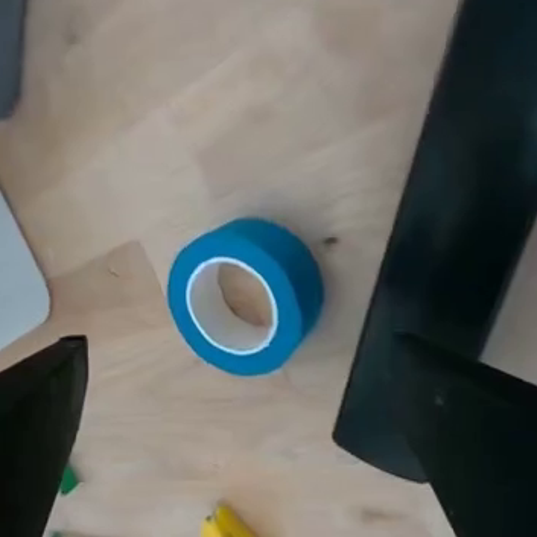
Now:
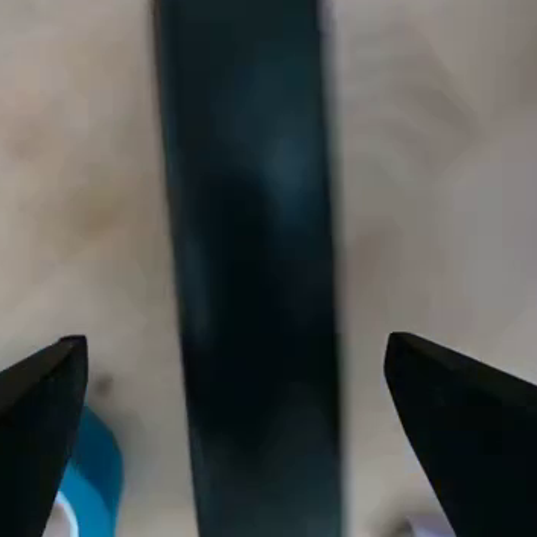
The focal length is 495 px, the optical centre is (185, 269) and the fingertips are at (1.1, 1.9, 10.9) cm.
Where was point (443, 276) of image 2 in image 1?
out of view
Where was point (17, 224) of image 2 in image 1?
[314, 100]
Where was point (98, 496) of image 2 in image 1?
[291, 288]
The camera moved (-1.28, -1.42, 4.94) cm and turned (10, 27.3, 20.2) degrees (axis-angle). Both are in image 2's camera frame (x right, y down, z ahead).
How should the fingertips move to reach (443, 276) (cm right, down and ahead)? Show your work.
In image 1: out of view, so can't triangulate
Estimated depth ~ 13.9 cm
Right of the camera = (x - centre x) * depth / focal length = (443 - 185) * 13.9 / 495 = 7.2 cm
Down from the camera = (y - centre y) * depth / focal length = (276 - 269) * 13.9 / 495 = 0.2 cm
From the fingertips = (right, down, depth) - fingertips = (7.2, 0.2, 13.9) - (1.1, 1.9, 10.9) = (6.1, -1.7, 3.0) cm
Between the fingers? no
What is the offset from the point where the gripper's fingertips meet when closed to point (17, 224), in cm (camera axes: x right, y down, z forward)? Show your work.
In image 1: (314, 100)
Lens distortion: small
With the camera's turn undone = (314, 100) rotated by (-10, -27.3, -20.2) degrees = (27, 198)
Disparity in y = 198 - 224 = -26 px
Pixels from centre = 198 - 269 = -71 px
Depth = (focal length * move down - pixels from centre * move ahead) / disparity = (495 * (-1.42) - (-71) * 4.94) / (-26) = (-702.9 - (-350.74)) / (-26) = -352.16 / (-26) = 13.5 cm
Right of the camera = (x - centre x) * depth / focal length = (17 - 185) * 13.5 / 495 = -4.6 cm
Down from the camera = (y - centre y) * depth / focal length = (224 - 269) * 13.5 / 495 = -1.2 cm
From the fingertips = (right, down, depth) - fingertips = (-4.6, -1.2, 13.5) - (1.1, 1.9, 10.9) = (-5.7, -3.1, 2.6) cm
Between the fingers? no
